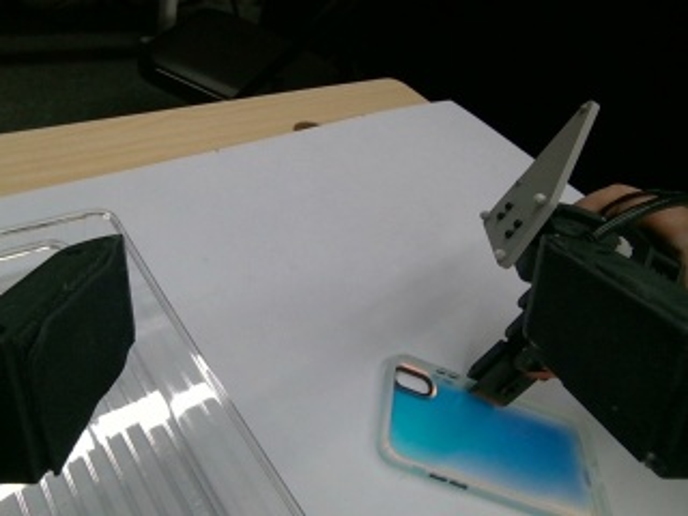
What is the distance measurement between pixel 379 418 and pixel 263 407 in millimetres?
73

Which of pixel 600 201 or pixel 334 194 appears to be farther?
pixel 334 194

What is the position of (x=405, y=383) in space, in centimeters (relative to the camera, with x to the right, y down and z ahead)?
(4.0, 8.3, 31.4)

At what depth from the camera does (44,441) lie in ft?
0.205

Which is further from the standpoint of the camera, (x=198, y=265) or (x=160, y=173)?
(x=160, y=173)

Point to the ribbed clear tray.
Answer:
(201, 428)

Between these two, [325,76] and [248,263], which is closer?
[248,263]

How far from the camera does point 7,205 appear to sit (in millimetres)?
294

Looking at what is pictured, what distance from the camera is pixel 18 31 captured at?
151.6cm

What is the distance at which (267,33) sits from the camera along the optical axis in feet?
3.704

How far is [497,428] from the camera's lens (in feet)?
1.038

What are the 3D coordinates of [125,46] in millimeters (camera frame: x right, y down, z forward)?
(-834, -812, 1697)

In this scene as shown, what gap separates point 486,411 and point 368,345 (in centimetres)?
9.0

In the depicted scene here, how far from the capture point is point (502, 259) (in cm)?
25.2

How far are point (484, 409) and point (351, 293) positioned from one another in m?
0.120

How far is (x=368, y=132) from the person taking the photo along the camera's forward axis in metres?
0.529

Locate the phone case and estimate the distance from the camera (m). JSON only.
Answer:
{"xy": [478, 441], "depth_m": 0.304}

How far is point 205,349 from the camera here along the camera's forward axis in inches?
10.94

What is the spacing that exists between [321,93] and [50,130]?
329 mm
